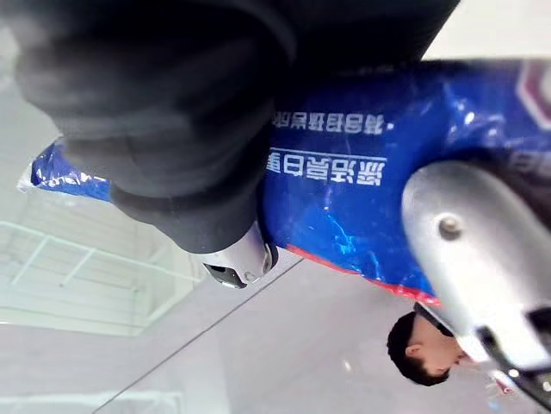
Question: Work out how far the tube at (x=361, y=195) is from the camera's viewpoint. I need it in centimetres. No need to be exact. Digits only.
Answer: 7

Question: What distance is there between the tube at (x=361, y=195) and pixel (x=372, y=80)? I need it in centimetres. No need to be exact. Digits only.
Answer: 3

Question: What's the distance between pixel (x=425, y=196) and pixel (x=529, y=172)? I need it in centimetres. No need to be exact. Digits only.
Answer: 2

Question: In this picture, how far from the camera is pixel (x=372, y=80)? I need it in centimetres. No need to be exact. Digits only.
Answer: 6

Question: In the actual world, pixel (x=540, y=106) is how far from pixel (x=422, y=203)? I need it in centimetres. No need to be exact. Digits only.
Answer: 3

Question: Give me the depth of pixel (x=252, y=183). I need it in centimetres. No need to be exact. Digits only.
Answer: 7

